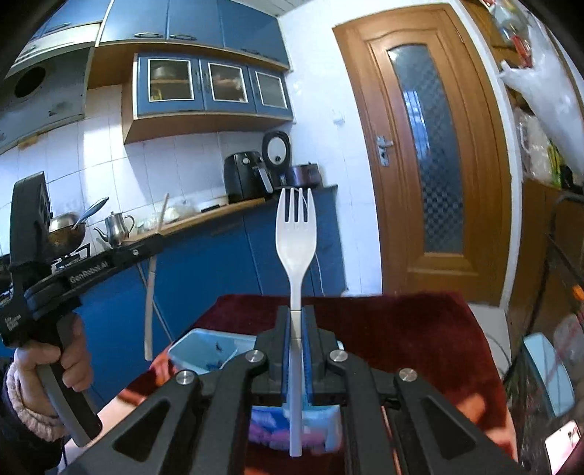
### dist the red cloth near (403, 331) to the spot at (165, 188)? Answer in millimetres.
Roughly 1283 millimetres in a straight line.

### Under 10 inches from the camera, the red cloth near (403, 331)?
No

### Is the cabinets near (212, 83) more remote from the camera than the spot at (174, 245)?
Yes

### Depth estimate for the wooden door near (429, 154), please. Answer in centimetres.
102.7 centimetres, roughly.

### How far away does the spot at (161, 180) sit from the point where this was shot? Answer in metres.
1.099 metres.

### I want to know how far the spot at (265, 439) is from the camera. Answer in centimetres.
It's about 15.9 centimetres away.

